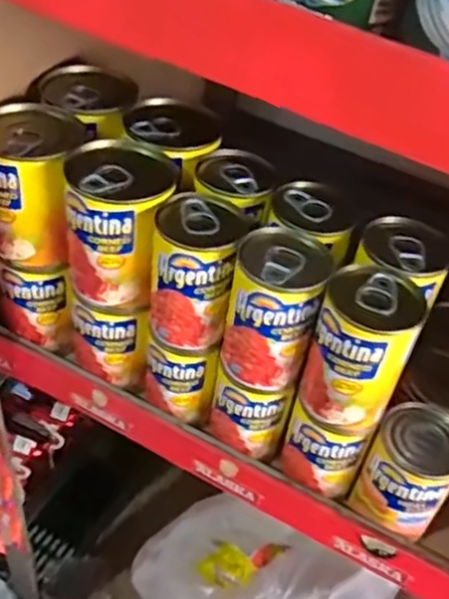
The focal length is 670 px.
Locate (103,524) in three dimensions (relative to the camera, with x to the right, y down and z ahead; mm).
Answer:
(-191, 356, 1059)

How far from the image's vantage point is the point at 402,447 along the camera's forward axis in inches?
15.95

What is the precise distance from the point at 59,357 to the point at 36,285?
7.2 cm

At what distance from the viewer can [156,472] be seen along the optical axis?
3.533ft

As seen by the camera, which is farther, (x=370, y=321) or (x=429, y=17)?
(x=370, y=321)

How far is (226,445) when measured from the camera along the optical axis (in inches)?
17.75

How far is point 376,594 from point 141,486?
485 mm

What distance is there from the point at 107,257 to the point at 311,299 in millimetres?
129

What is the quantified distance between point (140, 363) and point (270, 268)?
150mm

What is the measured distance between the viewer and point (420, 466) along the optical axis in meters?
0.40

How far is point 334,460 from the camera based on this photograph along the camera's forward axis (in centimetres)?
41.5

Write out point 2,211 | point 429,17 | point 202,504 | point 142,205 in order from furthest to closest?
point 202,504 → point 2,211 → point 142,205 → point 429,17

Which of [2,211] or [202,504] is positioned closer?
[2,211]

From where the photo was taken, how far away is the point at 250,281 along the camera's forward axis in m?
0.36

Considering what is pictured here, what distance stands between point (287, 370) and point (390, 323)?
0.250 feet

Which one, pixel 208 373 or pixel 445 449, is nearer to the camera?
pixel 445 449

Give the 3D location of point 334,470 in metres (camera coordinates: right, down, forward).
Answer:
(0.069, 0.107, 0.419)

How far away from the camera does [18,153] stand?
1.336ft

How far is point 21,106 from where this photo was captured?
43.5 cm

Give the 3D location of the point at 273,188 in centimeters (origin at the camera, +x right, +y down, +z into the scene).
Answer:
(3.1, -6.9, 42.0)

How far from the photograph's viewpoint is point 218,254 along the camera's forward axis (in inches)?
14.73

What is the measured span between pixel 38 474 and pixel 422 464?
0.65 metres

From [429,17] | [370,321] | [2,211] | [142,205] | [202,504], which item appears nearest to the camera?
[429,17]
